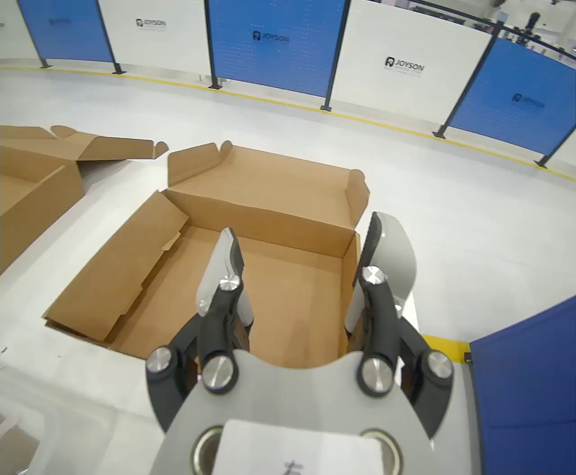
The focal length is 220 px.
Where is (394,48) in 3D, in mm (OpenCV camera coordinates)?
(951, -1771, 2045)

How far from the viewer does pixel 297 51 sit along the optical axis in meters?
2.21

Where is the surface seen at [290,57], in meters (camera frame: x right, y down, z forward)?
(-0.071, -1.852, 2.272)

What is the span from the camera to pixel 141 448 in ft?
0.62

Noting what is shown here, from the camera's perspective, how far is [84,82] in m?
2.38

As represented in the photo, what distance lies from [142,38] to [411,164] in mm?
3377

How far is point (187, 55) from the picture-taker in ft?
7.88

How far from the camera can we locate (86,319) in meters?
0.21

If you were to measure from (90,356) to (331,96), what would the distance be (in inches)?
115.14

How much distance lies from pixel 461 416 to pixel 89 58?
485.0cm

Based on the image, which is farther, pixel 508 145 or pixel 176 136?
pixel 508 145

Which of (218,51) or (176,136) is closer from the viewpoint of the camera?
(176,136)

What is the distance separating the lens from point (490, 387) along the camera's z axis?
67.8cm

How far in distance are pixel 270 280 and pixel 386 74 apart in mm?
2738

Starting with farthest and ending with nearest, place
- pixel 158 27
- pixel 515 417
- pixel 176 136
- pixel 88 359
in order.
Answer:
pixel 158 27 → pixel 176 136 → pixel 515 417 → pixel 88 359

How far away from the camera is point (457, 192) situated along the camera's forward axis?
6.053 feet

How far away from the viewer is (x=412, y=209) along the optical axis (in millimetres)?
1567

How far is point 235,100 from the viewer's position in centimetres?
253.2

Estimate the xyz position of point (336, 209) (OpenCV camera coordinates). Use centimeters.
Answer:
(7.3, -3.3, 38.7)

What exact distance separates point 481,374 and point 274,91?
9.998ft

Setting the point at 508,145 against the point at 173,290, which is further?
the point at 508,145

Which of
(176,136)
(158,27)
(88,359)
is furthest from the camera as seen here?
(158,27)

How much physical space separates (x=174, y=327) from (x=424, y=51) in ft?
9.48
